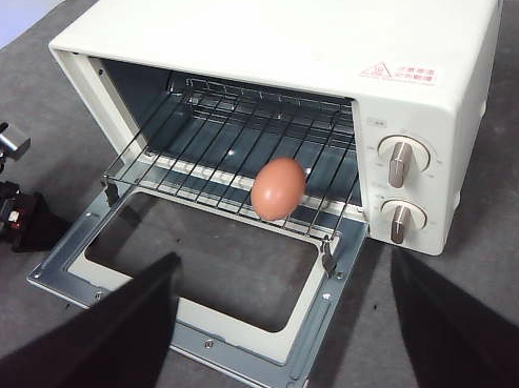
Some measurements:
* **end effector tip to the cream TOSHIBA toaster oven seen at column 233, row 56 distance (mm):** 265
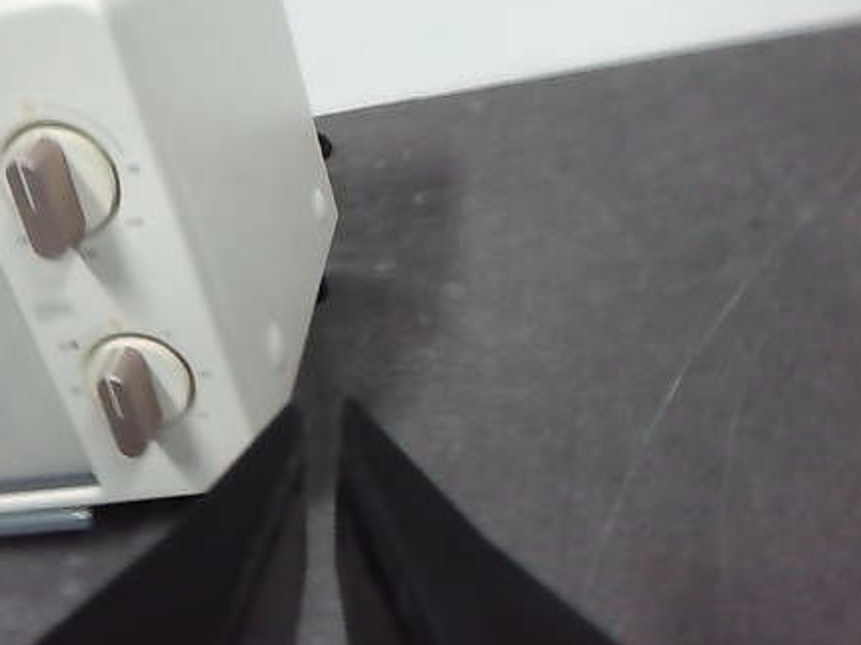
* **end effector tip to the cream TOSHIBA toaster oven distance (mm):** 187
